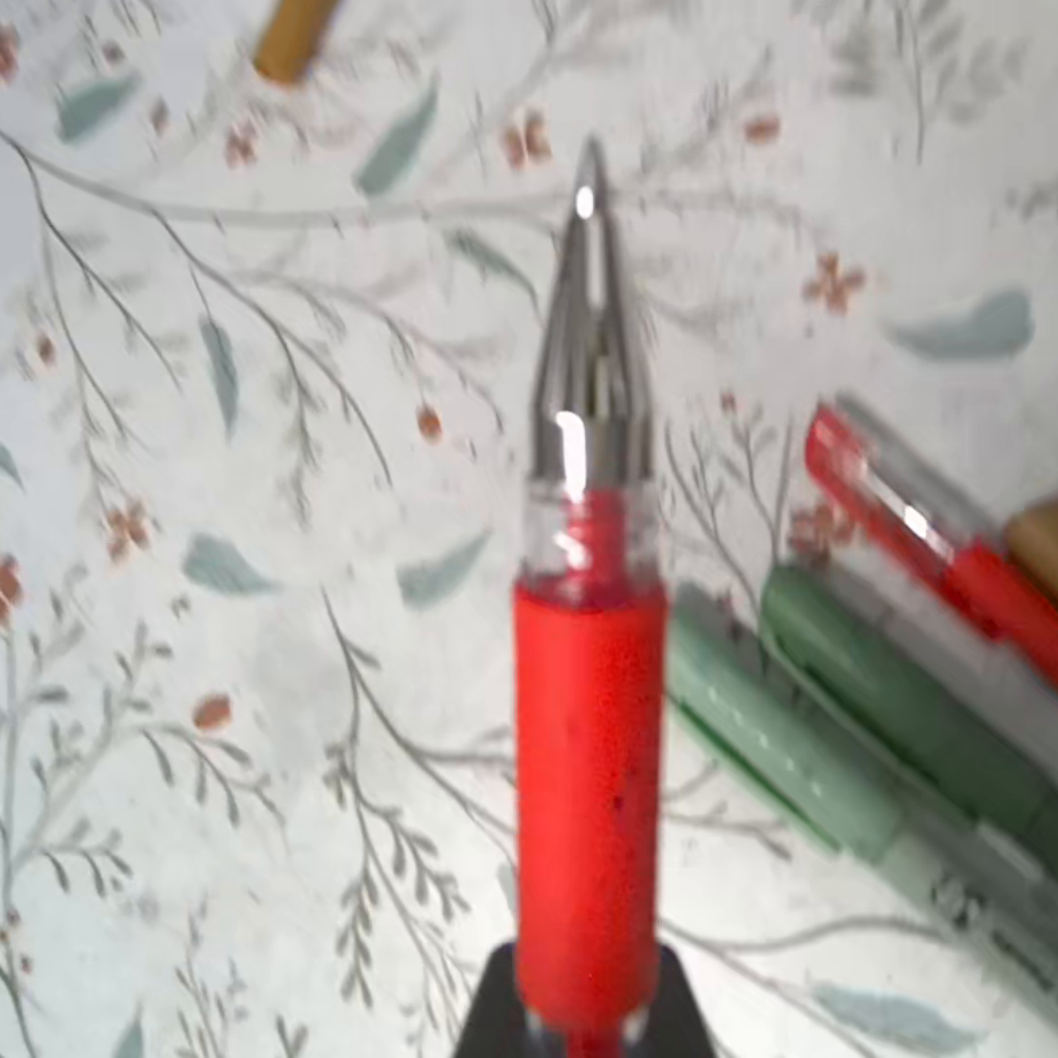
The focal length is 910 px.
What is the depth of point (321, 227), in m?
0.237
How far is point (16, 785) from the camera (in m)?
0.235
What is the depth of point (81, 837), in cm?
22.5
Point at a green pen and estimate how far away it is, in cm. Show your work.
Location: (793, 755)
Opposite edges: (984, 962), (1050, 886)
Span in pixels = sqrt((1050 - 984)**2 + (962 - 886)**2) = 101 px
Physical span ~ 1.7 cm
Depth = focal length * physical span / span in pixels = 910 * 1.7 / 101 = 15.3 cm
